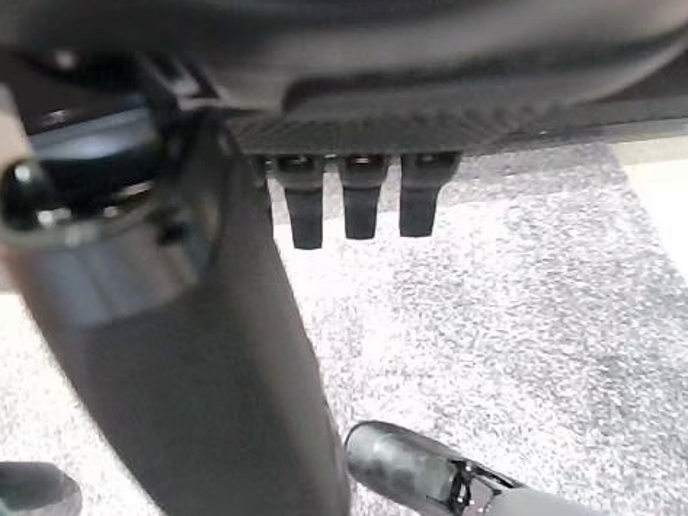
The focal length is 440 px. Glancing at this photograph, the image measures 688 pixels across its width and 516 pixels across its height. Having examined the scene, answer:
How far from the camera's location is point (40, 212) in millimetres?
52

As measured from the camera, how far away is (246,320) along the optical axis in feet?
0.212

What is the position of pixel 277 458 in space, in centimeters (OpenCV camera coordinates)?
(-1.3, 3.8, 8.1)

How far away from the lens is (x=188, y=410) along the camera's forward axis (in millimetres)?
67

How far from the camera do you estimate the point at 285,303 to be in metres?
0.074

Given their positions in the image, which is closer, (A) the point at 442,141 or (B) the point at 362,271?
(A) the point at 442,141

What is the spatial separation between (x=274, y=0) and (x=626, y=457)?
557 mm

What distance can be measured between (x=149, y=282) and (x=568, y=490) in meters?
0.519

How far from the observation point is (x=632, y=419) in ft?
1.548

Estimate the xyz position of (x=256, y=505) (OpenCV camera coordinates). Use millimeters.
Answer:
(-18, 50, 87)

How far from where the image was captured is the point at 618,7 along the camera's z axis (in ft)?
0.152

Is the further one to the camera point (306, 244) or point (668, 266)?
point (668, 266)

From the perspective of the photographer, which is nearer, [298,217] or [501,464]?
[298,217]

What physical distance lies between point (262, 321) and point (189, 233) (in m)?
0.020

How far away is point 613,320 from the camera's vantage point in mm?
506

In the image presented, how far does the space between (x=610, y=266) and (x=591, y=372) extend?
0.131m

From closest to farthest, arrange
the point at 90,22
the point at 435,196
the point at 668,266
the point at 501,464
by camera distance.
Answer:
1. the point at 90,22
2. the point at 435,196
3. the point at 501,464
4. the point at 668,266

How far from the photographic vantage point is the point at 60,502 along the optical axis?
43.4cm

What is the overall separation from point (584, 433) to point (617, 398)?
54mm

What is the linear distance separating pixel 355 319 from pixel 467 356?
131 millimetres

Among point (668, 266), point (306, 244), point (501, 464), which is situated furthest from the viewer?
point (668, 266)

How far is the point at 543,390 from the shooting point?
0.479m

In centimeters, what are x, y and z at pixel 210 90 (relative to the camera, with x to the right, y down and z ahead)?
(-1.7, -2.1, 5.6)
